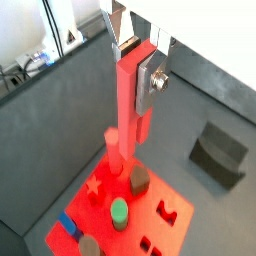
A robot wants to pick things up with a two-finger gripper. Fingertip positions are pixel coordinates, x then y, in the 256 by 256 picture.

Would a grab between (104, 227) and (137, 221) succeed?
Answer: Yes

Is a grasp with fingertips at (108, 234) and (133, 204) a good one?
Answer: Yes

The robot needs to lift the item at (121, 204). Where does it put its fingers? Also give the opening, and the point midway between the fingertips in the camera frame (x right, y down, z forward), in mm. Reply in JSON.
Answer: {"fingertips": [[107, 219], [132, 213]], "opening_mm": 54, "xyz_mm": [-10, 136, 322]}

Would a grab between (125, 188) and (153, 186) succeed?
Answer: Yes

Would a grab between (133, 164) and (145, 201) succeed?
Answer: Yes

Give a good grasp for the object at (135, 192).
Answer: [[135, 163], [141, 205]]

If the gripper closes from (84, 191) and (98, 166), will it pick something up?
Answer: No

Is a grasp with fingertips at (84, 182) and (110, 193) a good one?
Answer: Yes

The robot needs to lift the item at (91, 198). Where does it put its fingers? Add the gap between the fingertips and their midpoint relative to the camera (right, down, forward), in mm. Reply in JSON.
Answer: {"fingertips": [[83, 200], [107, 184]], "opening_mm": 56, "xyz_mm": [-64, 105, 346]}

